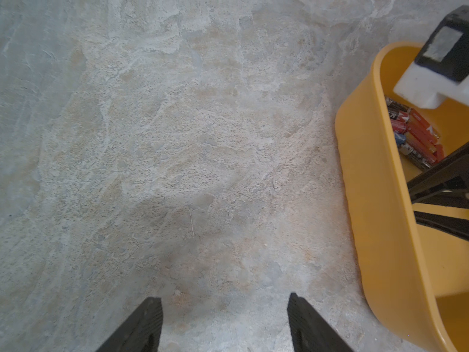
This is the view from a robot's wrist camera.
Forward gap along the tool axis between gripper tips and the shallow yellow plastic storage box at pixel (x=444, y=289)? Use a full sentence.
Moving straight along its axis, the tool tip reaches the level of the shallow yellow plastic storage box after 2.7 inches.
To center the gripper on the shallow yellow plastic storage box, go left or right? Use a full sentence.
To bring the tool in line with the shallow yellow plastic storage box, nudge it right.
